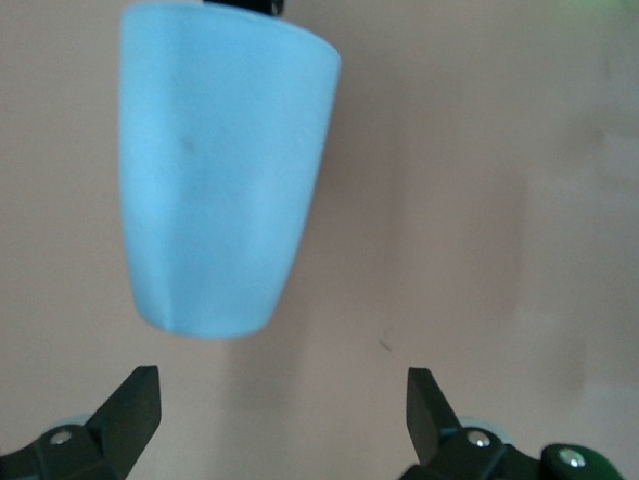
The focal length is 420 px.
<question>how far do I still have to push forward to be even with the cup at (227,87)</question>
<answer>approx. 5.7 centimetres</answer>
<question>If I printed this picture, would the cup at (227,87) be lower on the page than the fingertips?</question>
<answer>no</answer>
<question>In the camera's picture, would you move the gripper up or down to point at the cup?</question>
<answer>up</answer>
